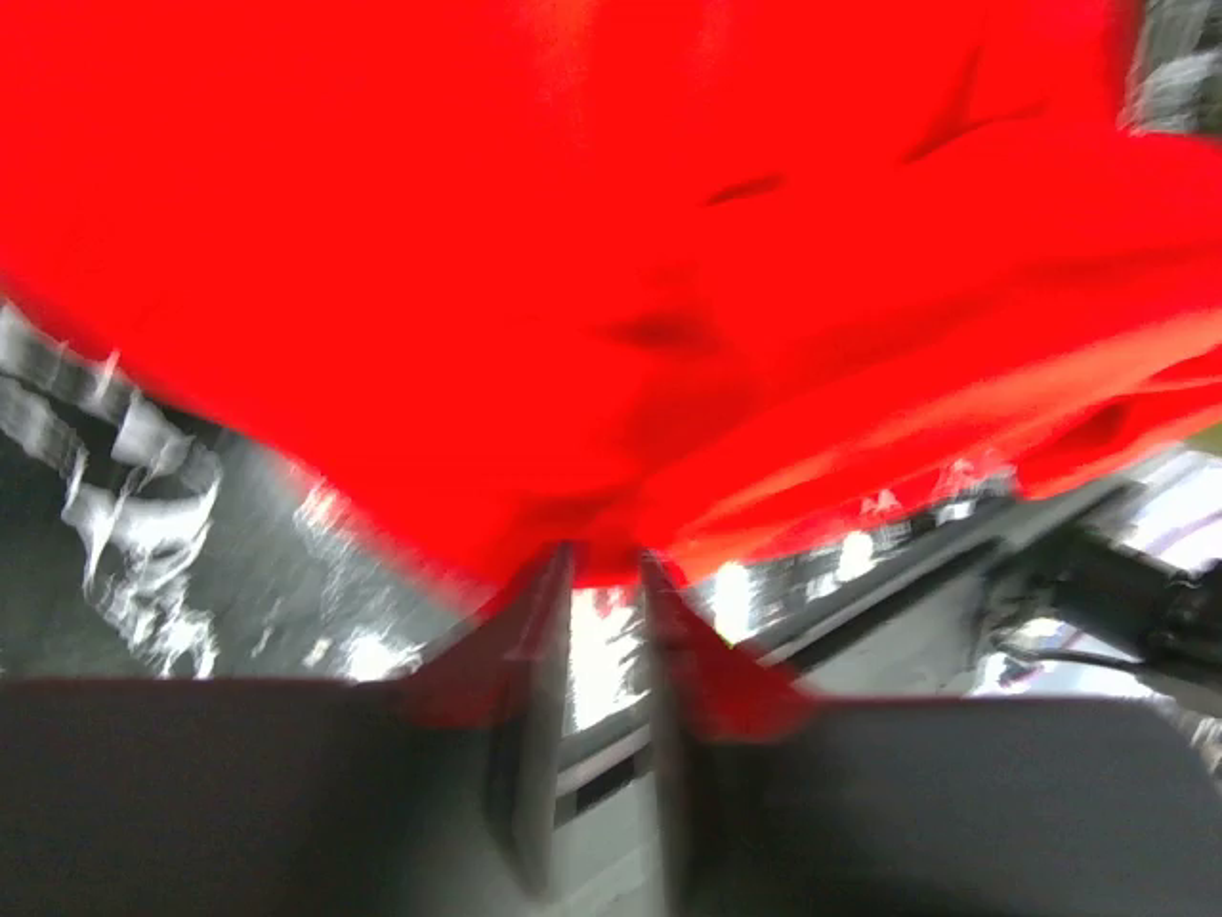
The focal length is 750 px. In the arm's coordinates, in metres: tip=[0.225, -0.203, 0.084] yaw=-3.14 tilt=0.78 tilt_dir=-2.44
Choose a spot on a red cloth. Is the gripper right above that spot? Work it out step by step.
Red cloth: pixel (617, 276)
Spot straight below the gripper: (604, 562)
Offset right in the image ~ 0.037 m
Offset up in the image ~ 0.047 m
Image right, in the arm's axes = (cos(yaw), sin(yaw)) = (cos(-3.14), sin(-3.14)) = (-1.000, -0.002)
Image up, in the arm's axes = (-sin(yaw), cos(yaw)) = (0.002, -1.000)
Move = offset right * image right + offset up * image up = 0.037 * (-1.000, -0.002) + 0.047 * (0.002, -1.000) = (-0.037, -0.047) m
New position = tip + move = (0.225, -0.203) + (-0.037, -0.047) = (0.188, -0.250) m
Distance to move = sqrt((-0.037)**2 + (-0.047)**2) = 0.060 m
Lined up (within 0.02 m)? 0.060 >= 0.02, so no
